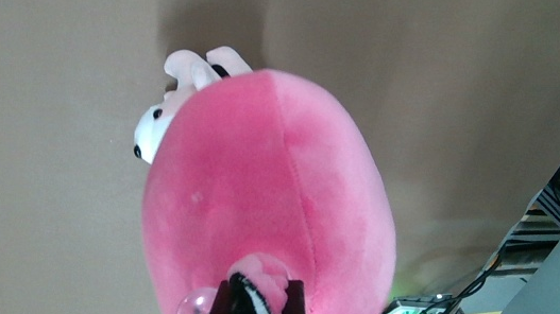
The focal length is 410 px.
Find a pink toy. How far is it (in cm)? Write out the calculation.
Pixel: (266, 197)
Opposite edges: (159, 302), (368, 151)
Size in pixels = √((368 - 159)² + (302 - 151)²) = 258 px
Physical size ≈ 11.0 cm
Distance from the camera = focal length · physical size / size in pixels = 410 · 11.0 / 258 = 17.5 cm
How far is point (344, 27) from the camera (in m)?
0.53
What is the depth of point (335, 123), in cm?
17.3
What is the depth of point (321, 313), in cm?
15.7
